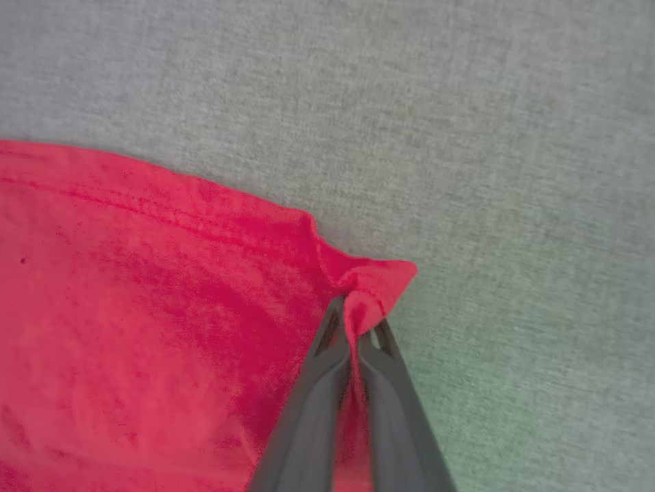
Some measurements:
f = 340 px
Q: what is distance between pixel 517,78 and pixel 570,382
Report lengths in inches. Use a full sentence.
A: Between pixel 517,78 and pixel 570,382, the distance is 4.2 inches.
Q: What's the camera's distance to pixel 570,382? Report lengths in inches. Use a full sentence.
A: In this image, the depth of pixel 570,382 is roughly 4.4 inches.
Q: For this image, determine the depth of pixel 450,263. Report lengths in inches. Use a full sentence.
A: In this image, the depth of pixel 450,263 is roughly 4.5 inches.
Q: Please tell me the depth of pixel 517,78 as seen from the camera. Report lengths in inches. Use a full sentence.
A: The estimated depth of pixel 517,78 from the camera is 4.3 inches.
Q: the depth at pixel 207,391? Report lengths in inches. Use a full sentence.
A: Looking through the camera, pixel 207,391 is about 4.5 inches away.
